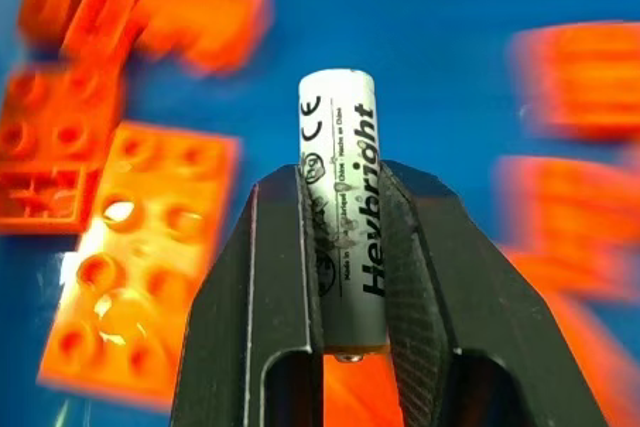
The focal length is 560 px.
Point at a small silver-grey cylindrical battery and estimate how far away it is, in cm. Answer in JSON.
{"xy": [341, 194], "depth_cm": 9.3}
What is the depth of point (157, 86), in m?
0.170
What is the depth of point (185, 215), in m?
0.140
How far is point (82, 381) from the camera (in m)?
0.124
